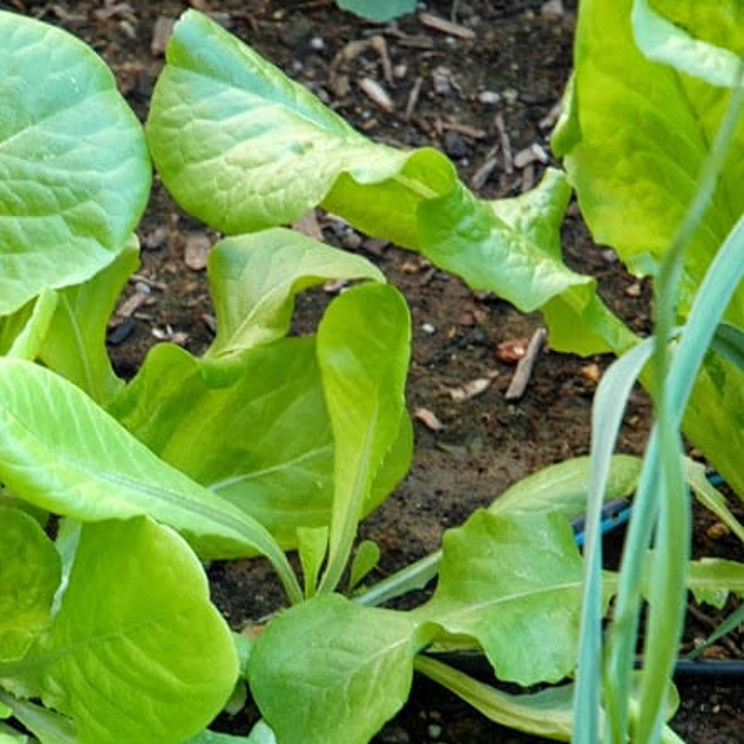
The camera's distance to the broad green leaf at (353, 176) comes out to 765 millimetres.
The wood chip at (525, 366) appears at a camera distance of 920 millimetres.
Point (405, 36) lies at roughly 1051 millimetres from the camera.
